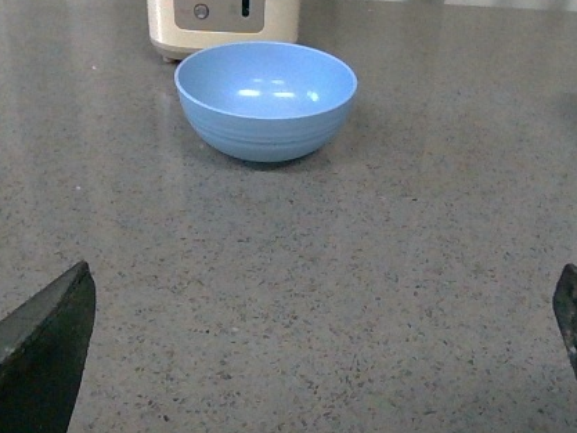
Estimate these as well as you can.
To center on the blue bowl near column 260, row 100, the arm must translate left.
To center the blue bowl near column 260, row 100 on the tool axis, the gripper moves 1.4 cm left and 11.3 cm down.
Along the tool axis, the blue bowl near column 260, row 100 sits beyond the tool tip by 34.9 cm.
